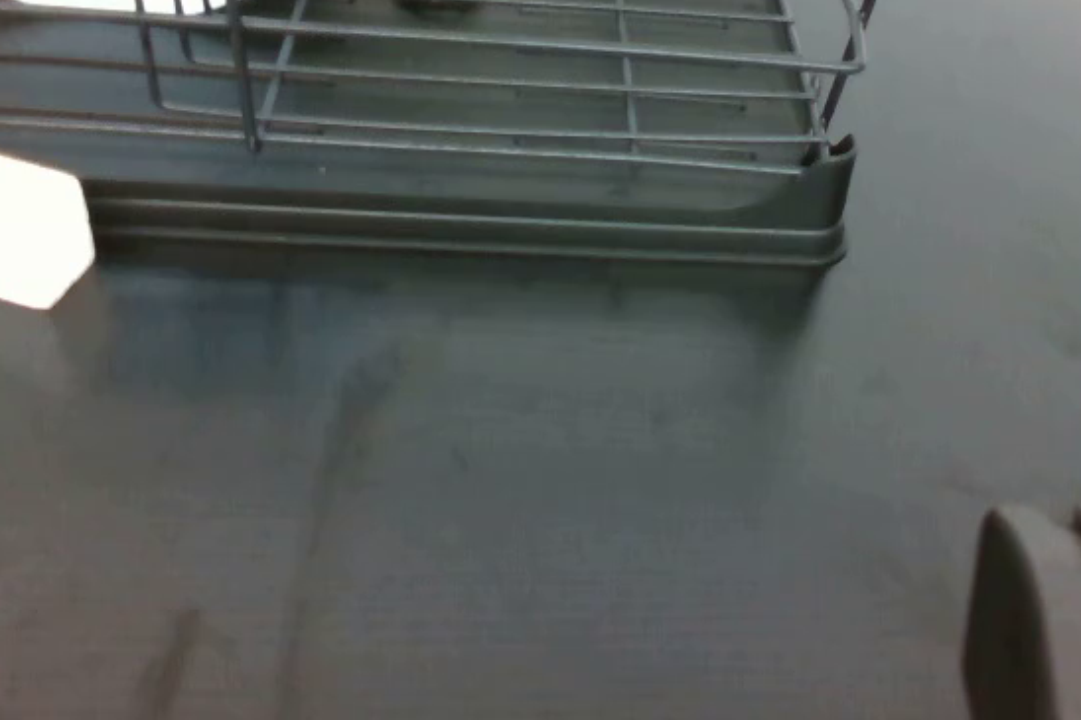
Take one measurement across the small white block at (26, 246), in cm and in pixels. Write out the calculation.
True span ≈ 4.3 cm
Opposite edges: (26, 162), (26, 306)
Span in pixels = 306 - 162 = 144 px
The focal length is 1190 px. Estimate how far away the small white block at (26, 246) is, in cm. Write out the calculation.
Depth = focal length × true span / span in pixels = 1190 × 4.3 / 144 = 35.5 cm
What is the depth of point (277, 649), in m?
0.28
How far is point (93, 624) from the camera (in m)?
0.28
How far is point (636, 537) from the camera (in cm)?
31.8
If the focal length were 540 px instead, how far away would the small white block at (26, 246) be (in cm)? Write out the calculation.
Depth = focal length × true span / span in pixels = 540 × 4.3 / 144 = 16.1 cm
